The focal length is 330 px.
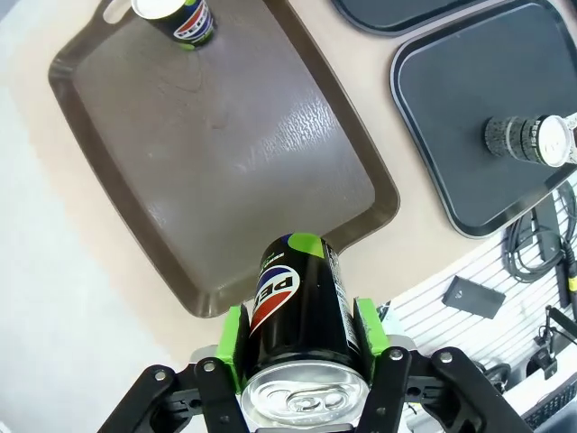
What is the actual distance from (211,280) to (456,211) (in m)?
0.32

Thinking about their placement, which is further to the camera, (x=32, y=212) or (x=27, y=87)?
(x=32, y=212)

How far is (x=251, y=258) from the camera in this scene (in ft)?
1.28

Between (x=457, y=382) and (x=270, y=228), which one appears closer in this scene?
(x=457, y=382)

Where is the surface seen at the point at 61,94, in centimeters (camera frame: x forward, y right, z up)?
(31.4, -28.0, 15.6)

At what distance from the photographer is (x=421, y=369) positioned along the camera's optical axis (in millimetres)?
101

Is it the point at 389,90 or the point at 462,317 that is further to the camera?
the point at 462,317

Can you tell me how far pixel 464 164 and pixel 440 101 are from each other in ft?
0.28

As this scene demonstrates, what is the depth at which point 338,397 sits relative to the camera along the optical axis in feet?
0.34

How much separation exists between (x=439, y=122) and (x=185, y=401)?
376mm

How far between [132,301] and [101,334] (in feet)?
0.34

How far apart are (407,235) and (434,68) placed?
209 millimetres

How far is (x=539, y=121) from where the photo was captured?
244mm

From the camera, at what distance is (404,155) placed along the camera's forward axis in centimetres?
36.2

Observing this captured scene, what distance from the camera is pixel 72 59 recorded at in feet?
1.02

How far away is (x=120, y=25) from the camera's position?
30.9 cm

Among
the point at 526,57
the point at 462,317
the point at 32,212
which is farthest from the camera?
the point at 462,317

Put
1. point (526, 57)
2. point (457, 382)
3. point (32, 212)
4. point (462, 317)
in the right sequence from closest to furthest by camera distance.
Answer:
point (457, 382)
point (526, 57)
point (32, 212)
point (462, 317)

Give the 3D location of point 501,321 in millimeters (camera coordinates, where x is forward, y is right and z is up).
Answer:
(613, 488, -230)

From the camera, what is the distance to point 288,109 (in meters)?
0.34

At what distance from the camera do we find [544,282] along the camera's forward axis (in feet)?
1.94

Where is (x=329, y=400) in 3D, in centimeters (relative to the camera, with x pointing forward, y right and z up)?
(10.4, 1.5, -6.4)

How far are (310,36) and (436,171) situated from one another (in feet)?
0.70
